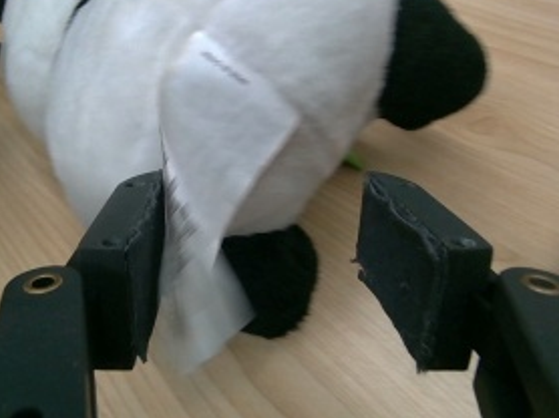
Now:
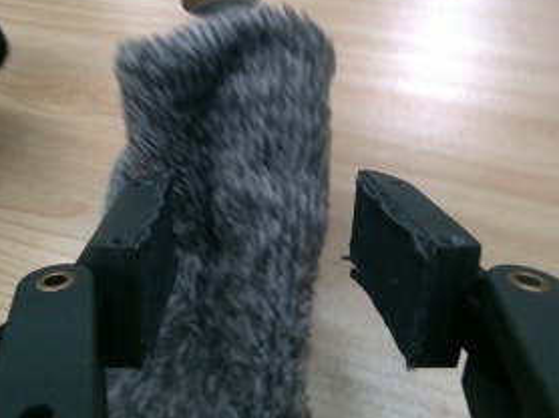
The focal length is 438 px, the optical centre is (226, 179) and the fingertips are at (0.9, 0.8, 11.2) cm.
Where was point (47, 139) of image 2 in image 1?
[468, 170]
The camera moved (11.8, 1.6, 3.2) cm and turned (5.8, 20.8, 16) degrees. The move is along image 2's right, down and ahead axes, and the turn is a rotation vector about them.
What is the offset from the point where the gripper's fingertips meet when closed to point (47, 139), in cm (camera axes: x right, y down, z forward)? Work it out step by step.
Same point in image 1: (468, 170)
Lens distortion: small
Corrected for the turn = (468, 170) rotated by (-5.8, -20.8, -16) degrees = (285, 175)
Disparity in x = 285 - 47 = 238 px
Pixels from centre = 285 - 226 = 59 px
Depth = (focal length * move right - pixels from centre * move ahead) / disparity = (438 * 11.8 - 59 * 3.2) / 238 = (5168.4 - 188.8) / 238 = 4979.6 / 238 = 20.9 cm
Right of the camera = (x - centre x) * depth / focal length = (47 - 226) * 20.9 / 438 = -8.5 cm
Down from the camera = (y - centre y) * depth / focal length = (139 - 179) * 20.9 / 438 = -1.9 cm
Offset = (right, down, depth) - fingertips = (-8.5, -1.9, 20.9) - (0.9, 0.8, 11.2) = (-9.4, -2.7, 9.7) cm
Would closing now pinch that exact spot? no
